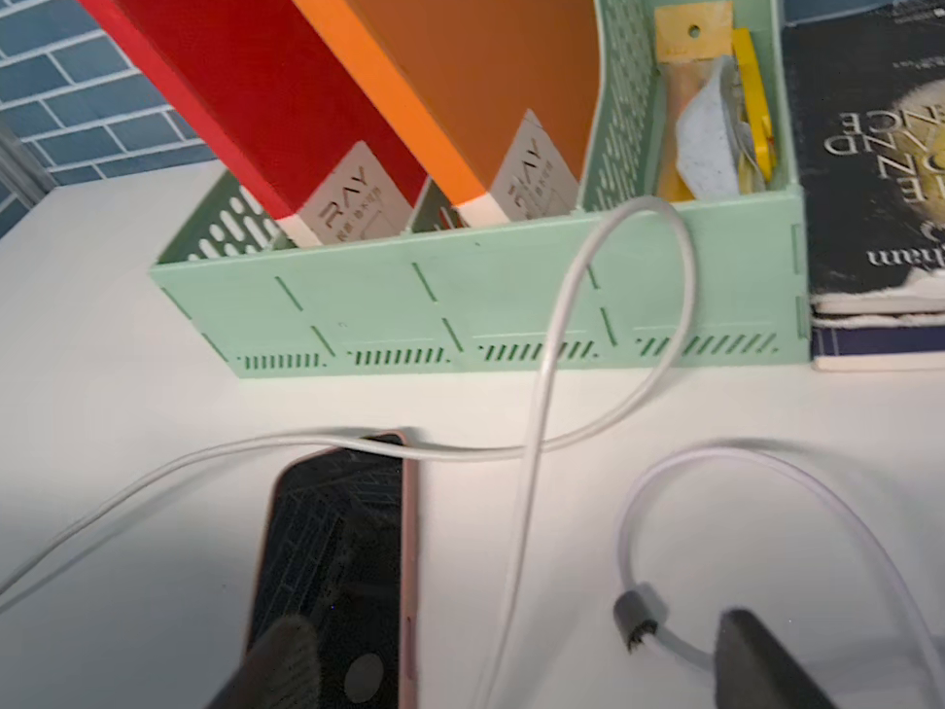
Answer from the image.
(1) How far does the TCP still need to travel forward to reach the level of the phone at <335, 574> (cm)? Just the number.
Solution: 13.6
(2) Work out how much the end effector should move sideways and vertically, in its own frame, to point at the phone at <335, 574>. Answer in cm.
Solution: left by 7.2; down by 15.1
